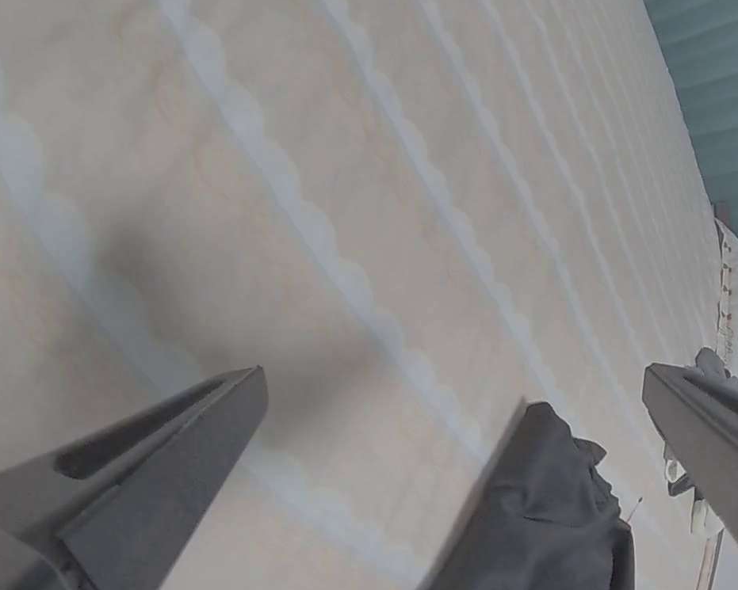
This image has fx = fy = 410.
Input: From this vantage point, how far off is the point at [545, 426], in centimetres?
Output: Close to 24.9 cm.
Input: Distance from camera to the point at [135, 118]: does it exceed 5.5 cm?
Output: Yes
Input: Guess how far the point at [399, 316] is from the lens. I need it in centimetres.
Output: 20.2 cm.
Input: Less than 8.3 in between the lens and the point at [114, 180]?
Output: Yes
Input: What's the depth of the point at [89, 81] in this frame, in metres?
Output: It's roughly 0.114 m from the lens.
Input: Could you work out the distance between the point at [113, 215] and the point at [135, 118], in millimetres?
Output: ~34 mm
